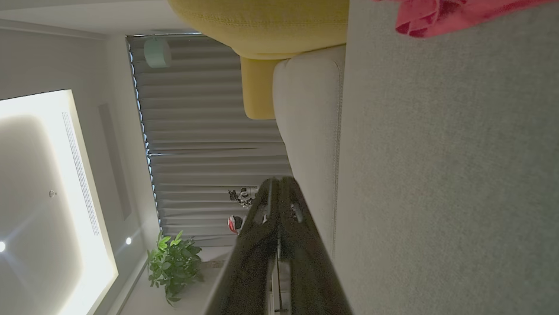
### Can you estimate how far the surface at column 51, row 133 is from the surface at column 469, row 225 (centimetres)? No need to be exact.
327 centimetres

### which one is more distant the surface at column 73, row 73 or the surface at column 295, row 2
The surface at column 73, row 73

### Please report the distance between the lens and the surface at column 51, row 133. Use centimetres. No need to be exact.
259 centimetres

### i need the depth for the surface at column 138, row 151
Use centimetres. No need to be exact.
395 centimetres

### Can you tell how far the surface at column 469, row 225 is from the camera (centimetres)? No need to be exact.
16 centimetres

### Tell me the distance from the viewpoint to the surface at column 281, row 21. Use centimetres. No need to be exact.
51 centimetres

### Let me know the depth of the surface at column 542, row 146. Use centimetres. No need to be exact.
12 centimetres

### Distance, the surface at column 138, row 151 to the surface at column 73, row 73 (centimetres)? No need to be exact.
129 centimetres

